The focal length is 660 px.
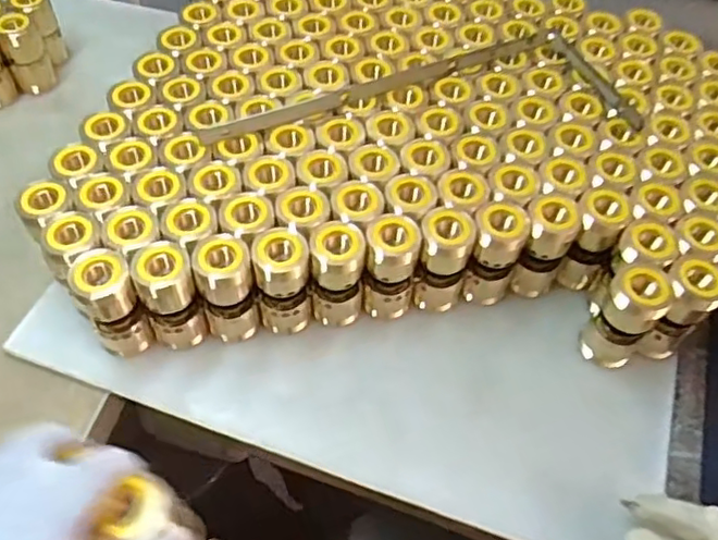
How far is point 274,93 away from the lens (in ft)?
1.904

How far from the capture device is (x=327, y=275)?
0.496 metres

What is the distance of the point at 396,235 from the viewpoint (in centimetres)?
48.9

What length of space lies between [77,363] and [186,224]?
0.142 metres

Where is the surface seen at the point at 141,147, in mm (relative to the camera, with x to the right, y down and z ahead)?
(-172, -97, 526)

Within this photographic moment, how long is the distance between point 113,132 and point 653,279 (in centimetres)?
43.3

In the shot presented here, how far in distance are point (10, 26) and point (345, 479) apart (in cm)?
54.5

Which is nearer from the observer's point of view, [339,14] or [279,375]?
[279,375]

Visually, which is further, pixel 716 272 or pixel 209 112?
pixel 209 112

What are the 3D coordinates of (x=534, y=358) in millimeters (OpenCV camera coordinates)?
(145, 73, 547)

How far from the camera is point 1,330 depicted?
0.542 meters

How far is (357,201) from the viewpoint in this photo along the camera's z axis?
50.7cm

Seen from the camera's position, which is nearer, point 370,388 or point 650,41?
point 370,388

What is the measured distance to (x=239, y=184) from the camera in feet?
1.687

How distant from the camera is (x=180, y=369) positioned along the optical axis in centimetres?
52.1

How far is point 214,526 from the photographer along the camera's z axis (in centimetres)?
112.0

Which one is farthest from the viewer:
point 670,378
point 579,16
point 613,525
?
point 579,16

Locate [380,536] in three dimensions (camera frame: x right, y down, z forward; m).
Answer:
(0.036, 0.446, 1.112)

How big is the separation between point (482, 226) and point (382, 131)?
0.402 feet

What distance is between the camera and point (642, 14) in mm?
643

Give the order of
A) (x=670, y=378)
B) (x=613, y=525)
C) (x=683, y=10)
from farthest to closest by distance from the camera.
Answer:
(x=683, y=10)
(x=670, y=378)
(x=613, y=525)

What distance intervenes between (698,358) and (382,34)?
15.60 inches

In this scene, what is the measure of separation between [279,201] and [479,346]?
0.204m
